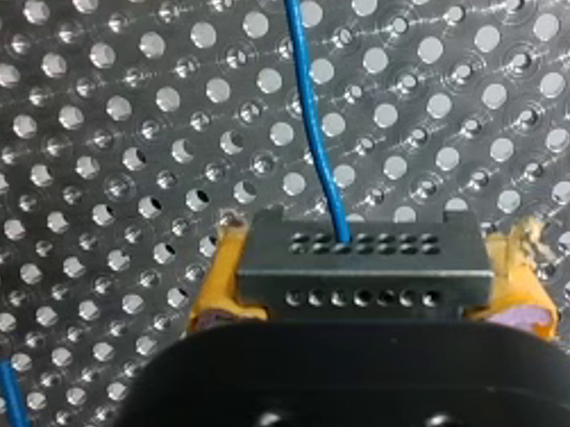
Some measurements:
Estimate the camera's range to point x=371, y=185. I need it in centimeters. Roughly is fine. It's about 26cm away.
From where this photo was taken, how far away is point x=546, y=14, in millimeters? Roughly 227mm from the viewpoint.
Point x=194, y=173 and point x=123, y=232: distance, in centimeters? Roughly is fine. Looks like 4cm.
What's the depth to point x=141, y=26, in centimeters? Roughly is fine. 26cm from the camera.
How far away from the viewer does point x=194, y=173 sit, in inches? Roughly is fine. Point x=194, y=173 sits about 11in away.
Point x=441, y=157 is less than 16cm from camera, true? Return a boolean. False
